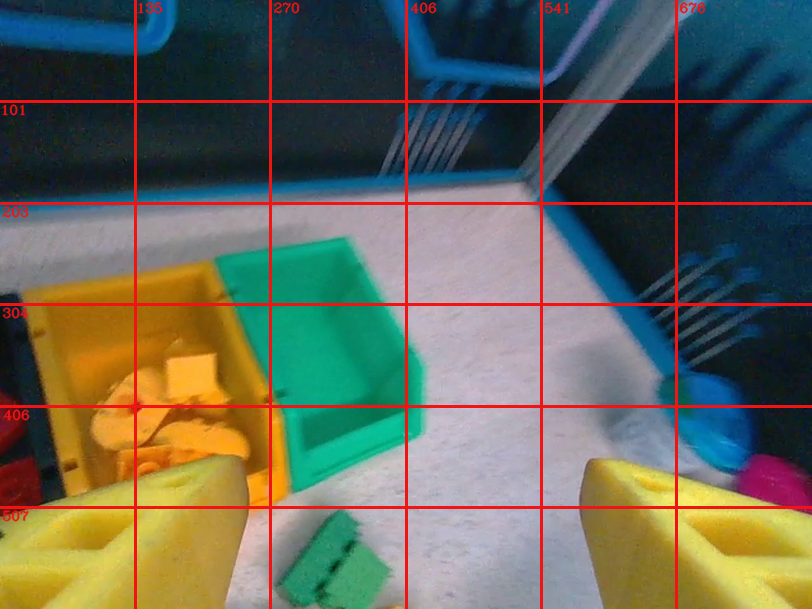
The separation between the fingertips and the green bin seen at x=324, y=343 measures 14.8 inches.
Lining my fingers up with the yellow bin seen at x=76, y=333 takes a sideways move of 9.6 inches left.
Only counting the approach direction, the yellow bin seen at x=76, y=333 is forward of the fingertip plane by 9.1 inches.
